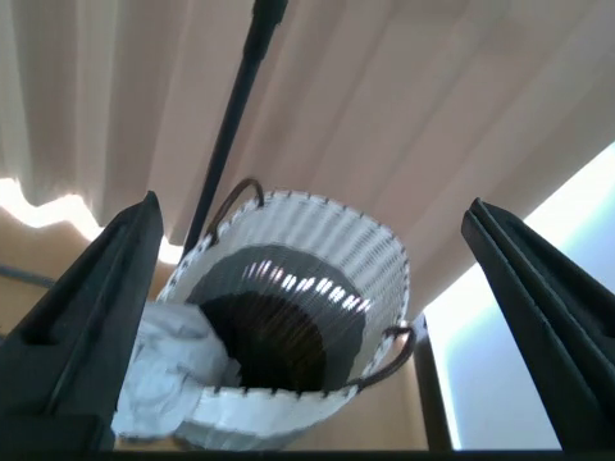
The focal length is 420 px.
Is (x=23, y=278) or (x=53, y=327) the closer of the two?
(x=53, y=327)

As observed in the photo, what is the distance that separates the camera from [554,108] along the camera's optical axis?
0.83 metres

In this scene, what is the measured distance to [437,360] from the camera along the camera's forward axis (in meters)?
1.13

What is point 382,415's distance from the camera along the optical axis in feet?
3.44

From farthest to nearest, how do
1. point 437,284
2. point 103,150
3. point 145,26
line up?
point 437,284, point 103,150, point 145,26

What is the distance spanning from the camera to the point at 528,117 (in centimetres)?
85.7

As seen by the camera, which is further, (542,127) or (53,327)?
(542,127)

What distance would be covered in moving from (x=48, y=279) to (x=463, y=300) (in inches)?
38.73

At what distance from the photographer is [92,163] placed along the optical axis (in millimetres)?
934

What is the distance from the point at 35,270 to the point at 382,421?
34.27 inches

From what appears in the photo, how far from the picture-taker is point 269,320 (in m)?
0.96

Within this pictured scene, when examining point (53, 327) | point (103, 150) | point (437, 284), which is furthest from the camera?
point (437, 284)

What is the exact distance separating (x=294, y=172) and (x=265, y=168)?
0.221 ft

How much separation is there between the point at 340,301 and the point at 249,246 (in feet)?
0.76

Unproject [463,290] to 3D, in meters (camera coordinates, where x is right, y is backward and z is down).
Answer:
(0.400, -1.106, 0.154)

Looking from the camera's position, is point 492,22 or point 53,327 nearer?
point 53,327

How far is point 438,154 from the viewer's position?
3.252 feet

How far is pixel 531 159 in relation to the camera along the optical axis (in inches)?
35.28

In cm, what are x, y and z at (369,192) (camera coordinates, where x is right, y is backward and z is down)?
(15.2, -104.9, -9.3)

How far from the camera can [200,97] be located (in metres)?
0.84

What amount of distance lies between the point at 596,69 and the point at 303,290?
2.275 feet

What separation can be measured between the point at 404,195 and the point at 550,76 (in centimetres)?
39.4

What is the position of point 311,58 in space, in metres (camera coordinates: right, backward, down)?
(0.008, -0.796, -0.326)
